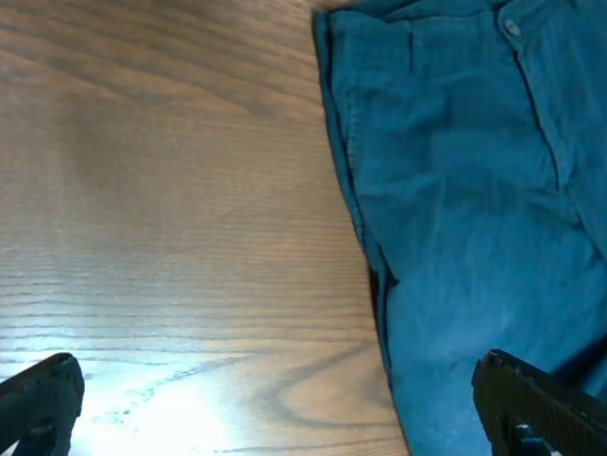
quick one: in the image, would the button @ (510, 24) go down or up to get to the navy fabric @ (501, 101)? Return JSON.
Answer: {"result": "down"}
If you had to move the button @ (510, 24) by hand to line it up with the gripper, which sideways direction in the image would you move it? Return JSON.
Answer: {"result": "left"}
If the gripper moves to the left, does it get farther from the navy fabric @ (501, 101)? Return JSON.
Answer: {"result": true}
